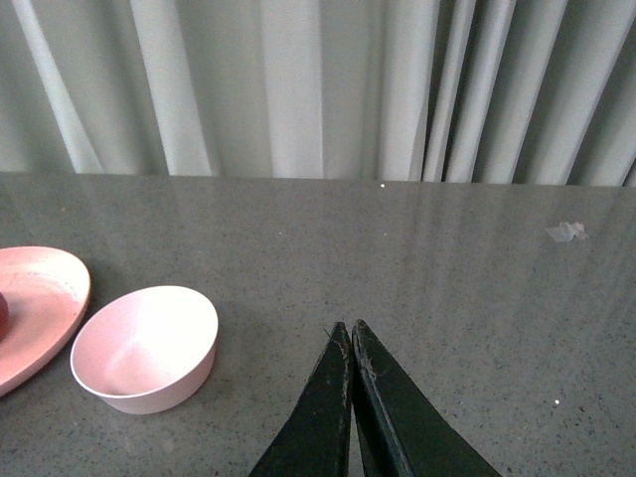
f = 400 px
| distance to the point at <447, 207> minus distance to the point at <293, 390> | 27.0 centimeters |
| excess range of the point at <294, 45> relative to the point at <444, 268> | 8.1 centimeters |
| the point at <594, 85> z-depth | 55.7 centimeters |
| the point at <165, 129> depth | 65.9 centimeters |
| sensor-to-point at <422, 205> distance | 62.0 centimeters |
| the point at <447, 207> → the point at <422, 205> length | 3.8 centimeters |
